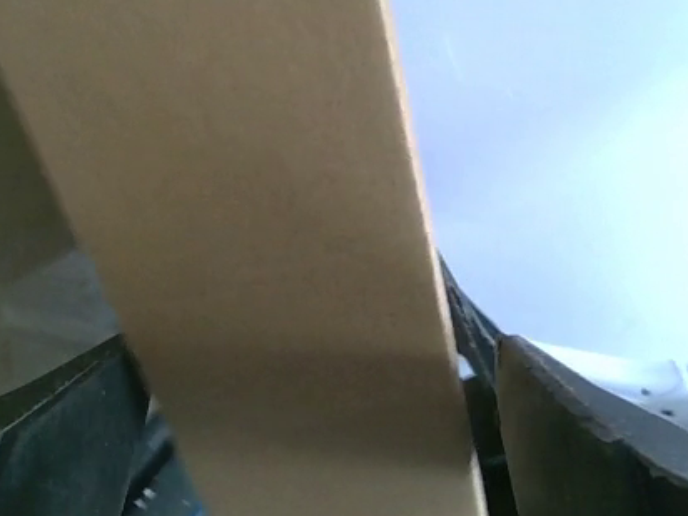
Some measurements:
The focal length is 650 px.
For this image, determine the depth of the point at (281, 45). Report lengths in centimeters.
about 10.3 cm
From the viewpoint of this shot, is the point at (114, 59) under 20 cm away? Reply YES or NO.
YES
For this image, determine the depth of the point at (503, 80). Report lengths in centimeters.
about 78.8 cm
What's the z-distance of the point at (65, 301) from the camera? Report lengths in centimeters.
about 24.0 cm
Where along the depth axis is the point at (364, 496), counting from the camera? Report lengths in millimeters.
about 155 mm
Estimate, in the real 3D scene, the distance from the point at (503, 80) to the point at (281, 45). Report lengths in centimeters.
about 73.9 cm
